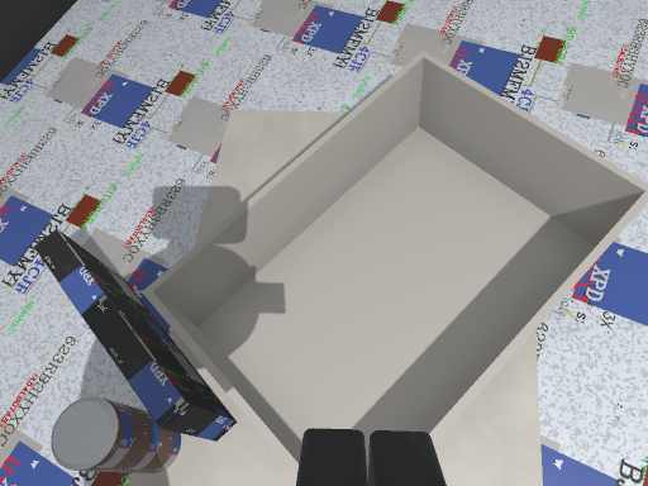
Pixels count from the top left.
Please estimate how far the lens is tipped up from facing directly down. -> 27°.
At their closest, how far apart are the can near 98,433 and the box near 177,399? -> 2 cm.
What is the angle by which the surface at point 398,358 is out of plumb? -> 90°.
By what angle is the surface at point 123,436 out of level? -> 90°.
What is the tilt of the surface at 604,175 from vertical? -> 1°.
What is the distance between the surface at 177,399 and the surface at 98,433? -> 6 cm.
